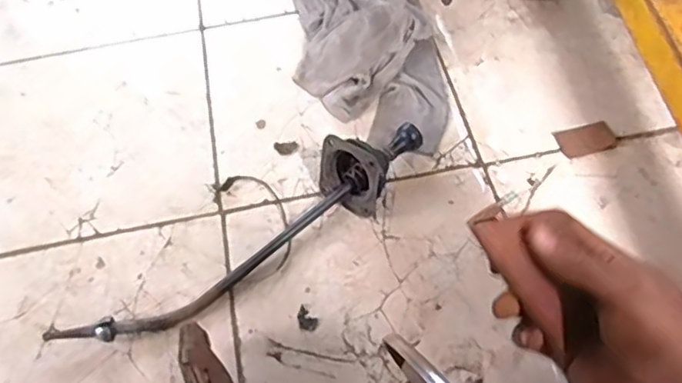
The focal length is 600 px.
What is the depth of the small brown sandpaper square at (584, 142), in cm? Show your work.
Opposite edges: (559, 146), (614, 133)
Physical span ≈ 9.0 cm
Span in pixels = √((614 - 559)² + (146 - 133)²) = 57 px
Distance from the camera = focal length · physical span / span in pixels = 600 · 9.0 / 57 = 94.7 cm
